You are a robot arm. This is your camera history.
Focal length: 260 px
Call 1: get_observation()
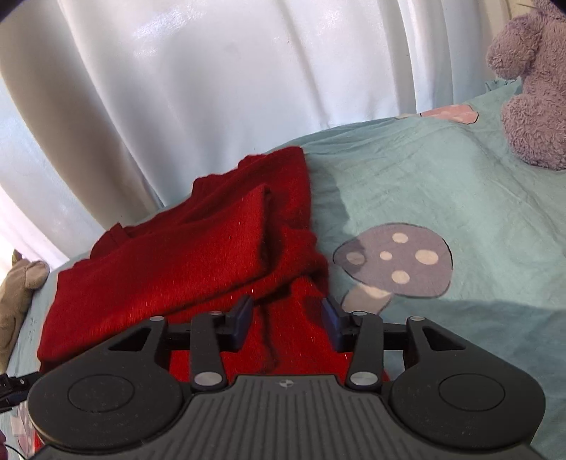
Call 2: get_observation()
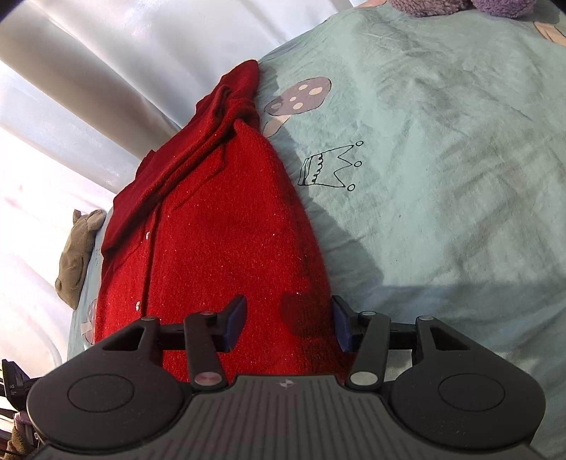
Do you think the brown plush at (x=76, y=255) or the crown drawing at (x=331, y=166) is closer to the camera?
The crown drawing.
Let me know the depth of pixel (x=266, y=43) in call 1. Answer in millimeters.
299 mm.
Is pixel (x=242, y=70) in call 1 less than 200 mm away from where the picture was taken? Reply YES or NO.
NO.
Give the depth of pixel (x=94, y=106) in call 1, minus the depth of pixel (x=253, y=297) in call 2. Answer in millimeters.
122 mm.
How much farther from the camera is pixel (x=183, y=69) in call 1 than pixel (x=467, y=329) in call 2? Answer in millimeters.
205 mm.
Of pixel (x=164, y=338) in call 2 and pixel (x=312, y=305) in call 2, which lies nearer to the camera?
Pixel (x=164, y=338) in call 2.
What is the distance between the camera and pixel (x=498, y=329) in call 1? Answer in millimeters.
126 mm.
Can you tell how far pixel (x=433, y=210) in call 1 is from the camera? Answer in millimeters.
212 mm.
